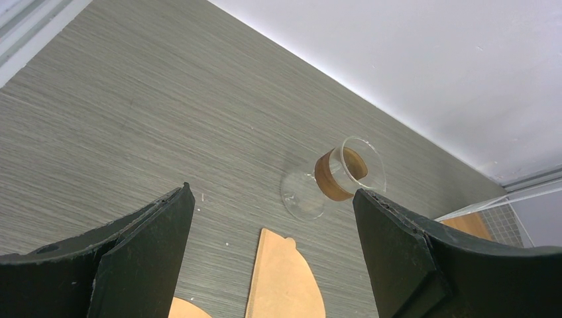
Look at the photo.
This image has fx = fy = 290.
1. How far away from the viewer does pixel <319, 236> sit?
Somewhere near 441 millimeters.
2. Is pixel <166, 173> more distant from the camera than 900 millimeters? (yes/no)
No.
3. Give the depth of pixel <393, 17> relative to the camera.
Depth: 534 millimeters.
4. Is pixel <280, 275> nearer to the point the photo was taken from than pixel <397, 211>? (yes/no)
No.
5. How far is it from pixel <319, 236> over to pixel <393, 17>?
Best guess: 425 millimeters.
